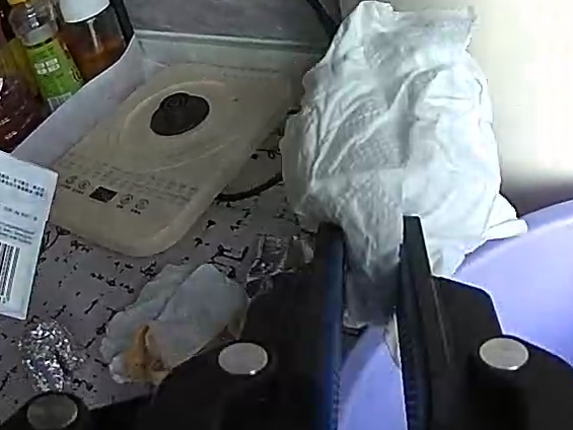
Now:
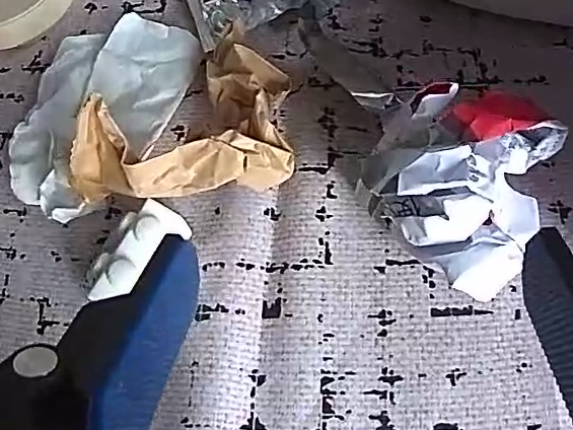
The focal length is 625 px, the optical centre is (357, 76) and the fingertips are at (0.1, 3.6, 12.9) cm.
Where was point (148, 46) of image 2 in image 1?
[210, 290]
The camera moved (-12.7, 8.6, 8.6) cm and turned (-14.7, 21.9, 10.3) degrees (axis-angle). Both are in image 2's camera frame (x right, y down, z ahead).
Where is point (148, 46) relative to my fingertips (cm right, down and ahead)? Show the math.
Same point in image 1: (210, 290)
Lens distortion: large, but it has little effect on this depth
Corrected for the turn = (210, 290) rotated by (14.7, -21.9, -10.3) degrees = (-28, 189)
Shift in x = -28 − 148 = -176 px
Pixels from centre = -28 − 357 = -385 px
Depth = (focal length × move right − pixels from centre × move ahead) ÷ shift = (625 × (-12.7) − (-385) × 8.6) ÷ (-176) = (-7937.5 − (-3311)) ÷ (-176) = -4626.5 ÷ (-176) = 26.3 cm
Right of the camera ≈ -9.2 cm
Down from the camera ≈ -1.3 cm
From the fingertips = (right, down, depth) − fingertips = (-9.2, -1.3, 26.3) − (0.1, 3.6, 12.9) = (-9.3, -4.9, 13.4) cm
Would the fingertips close on that exact spot? no
